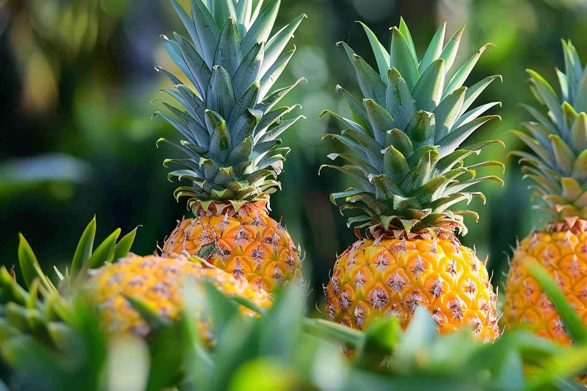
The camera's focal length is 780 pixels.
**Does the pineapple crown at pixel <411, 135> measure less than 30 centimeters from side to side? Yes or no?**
Yes

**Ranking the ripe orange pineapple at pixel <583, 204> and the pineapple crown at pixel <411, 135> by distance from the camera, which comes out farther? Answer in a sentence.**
Comparing the ripe orange pineapple at pixel <583, 204> with the pineapple crown at pixel <411, 135>, the object at greater depth is the ripe orange pineapple.

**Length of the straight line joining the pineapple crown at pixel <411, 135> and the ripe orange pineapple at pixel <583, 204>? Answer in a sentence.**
A string stretched from the pineapple crown at pixel <411, 135> to the ripe orange pineapple at pixel <583, 204> would measure 20.6 centimeters.

